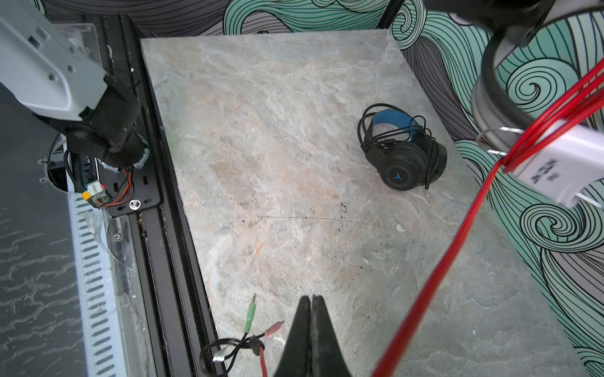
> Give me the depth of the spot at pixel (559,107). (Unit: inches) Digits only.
4.6
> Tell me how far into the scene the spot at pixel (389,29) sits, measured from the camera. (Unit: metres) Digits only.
0.744
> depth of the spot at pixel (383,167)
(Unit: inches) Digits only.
18.3
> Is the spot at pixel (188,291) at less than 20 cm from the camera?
Nope.
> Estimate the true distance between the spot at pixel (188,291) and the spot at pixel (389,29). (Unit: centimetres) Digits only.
91.3
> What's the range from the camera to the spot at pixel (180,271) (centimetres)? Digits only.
34.0
